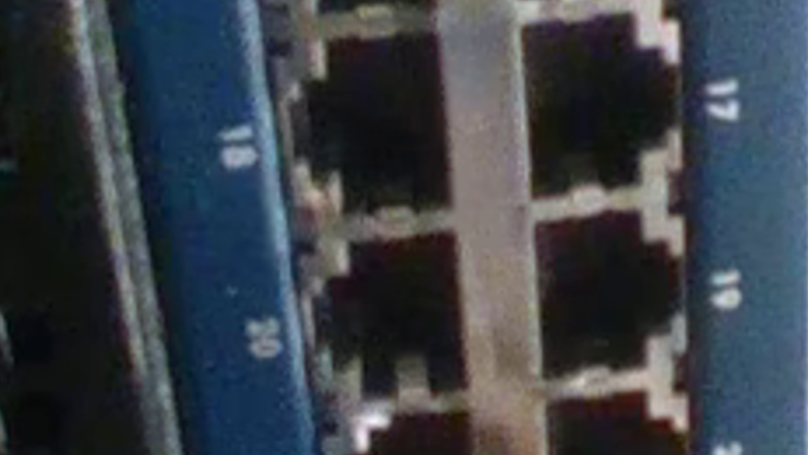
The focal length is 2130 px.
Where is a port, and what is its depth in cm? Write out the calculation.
Position in the image: (606, 285)
Edge pixels: (606, 214), (613, 365)
Apparent span = √((613 - 606)² + (365 - 214)²) = 151 px
True span ≈ 1.1 cm
Distance from the camera = focal length × true span / apparent span = 2130 × 1.1 / 151 = 15.5 cm
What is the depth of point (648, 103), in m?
0.143
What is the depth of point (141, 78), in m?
0.134
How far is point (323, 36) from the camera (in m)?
0.136
